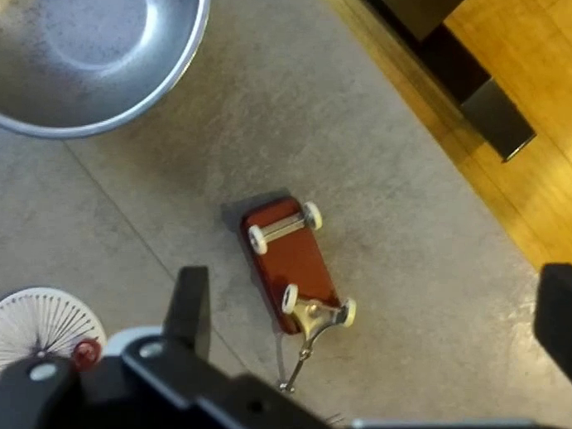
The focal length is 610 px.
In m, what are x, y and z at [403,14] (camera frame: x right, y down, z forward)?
(0.196, -0.335, 1.034)

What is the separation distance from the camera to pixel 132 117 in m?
0.39

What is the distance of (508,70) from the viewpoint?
48.48 inches

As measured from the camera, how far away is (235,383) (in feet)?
0.32

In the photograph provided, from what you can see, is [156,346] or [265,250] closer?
[156,346]

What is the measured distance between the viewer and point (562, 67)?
123.1 centimetres

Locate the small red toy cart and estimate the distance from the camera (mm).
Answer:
[298,262], 448 mm

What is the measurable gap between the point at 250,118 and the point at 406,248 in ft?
0.51

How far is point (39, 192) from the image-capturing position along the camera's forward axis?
468 mm

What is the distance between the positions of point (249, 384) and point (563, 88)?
1.29 meters

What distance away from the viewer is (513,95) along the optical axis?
48.62 inches

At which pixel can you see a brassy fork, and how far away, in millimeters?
[313,316], 442 millimeters

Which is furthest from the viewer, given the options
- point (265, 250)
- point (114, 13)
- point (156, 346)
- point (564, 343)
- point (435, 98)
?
point (435, 98)

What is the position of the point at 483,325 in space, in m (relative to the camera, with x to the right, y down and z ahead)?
(0.150, 0.085, 0.472)

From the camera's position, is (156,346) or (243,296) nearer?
(156,346)

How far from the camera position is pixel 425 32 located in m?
1.03

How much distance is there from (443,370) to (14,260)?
0.35 m

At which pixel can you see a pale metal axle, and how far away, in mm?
(286, 226), 445 mm

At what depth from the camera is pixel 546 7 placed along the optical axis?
122.6 cm

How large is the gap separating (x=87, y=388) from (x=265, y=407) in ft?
0.13
